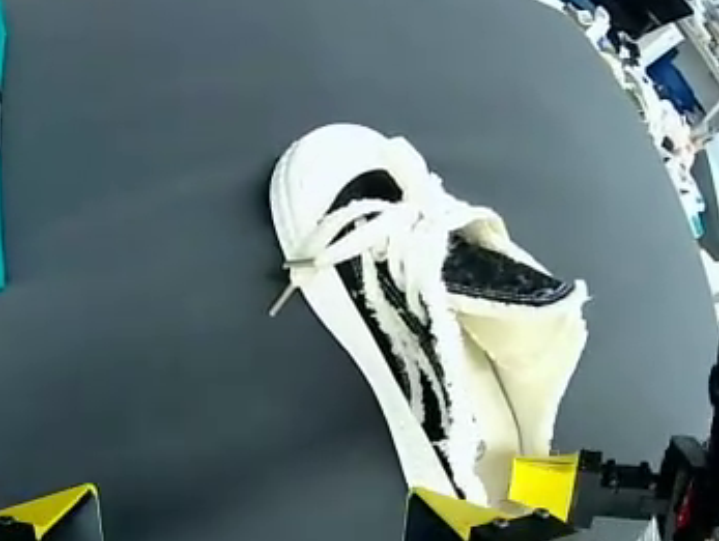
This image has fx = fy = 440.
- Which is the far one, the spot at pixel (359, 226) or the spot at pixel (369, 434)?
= spot at pixel (369, 434)
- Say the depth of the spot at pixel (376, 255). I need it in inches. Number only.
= 8.0
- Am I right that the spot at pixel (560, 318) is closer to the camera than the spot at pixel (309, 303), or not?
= Yes
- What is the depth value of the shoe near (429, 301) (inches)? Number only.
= 6.9
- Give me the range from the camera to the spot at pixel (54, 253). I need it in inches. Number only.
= 7.8
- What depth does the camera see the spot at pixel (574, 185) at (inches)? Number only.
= 16.1
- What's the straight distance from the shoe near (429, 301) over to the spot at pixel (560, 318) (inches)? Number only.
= 2.5
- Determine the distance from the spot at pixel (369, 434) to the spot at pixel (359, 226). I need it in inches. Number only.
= 4.7
